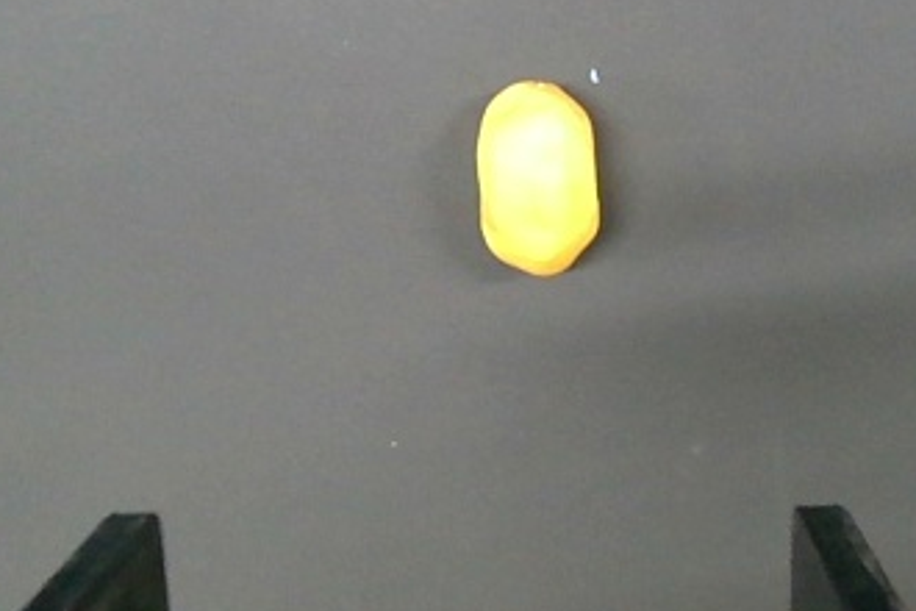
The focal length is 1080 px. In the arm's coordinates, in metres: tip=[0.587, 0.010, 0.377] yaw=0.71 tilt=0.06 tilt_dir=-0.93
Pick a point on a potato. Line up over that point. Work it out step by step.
Potato: pixel (539, 179)
Going straight down, the gripper lands at: (530, 205)
Gap right in the picture ≈ 0.004 m
Gap up in the picture ≈ 0.012 m
Picture right, in the arm's axes = (cos(yaw), sin(yaw)) = (cos(0.71), sin(0.71)) = (0.758, 0.652)
Picture up, in the arm's axes = (-sin(yaw), cos(yaw)) = (-0.652, 0.758)
Move = gap right × picture right + gap up × picture up = 0.004 × (0.758, 0.652) + 0.012 × (-0.652, 0.758) = (-0.005, 0.012) m
Goal = tip + move = (0.587, 0.010) + (-0.005, 0.012) = (0.582, 0.022) m
Distance to move = √((-0.005)² + 0.012²) = 0.013 m
Lined up already (within 0.02 m)? 0.013 < 0.02, so yes
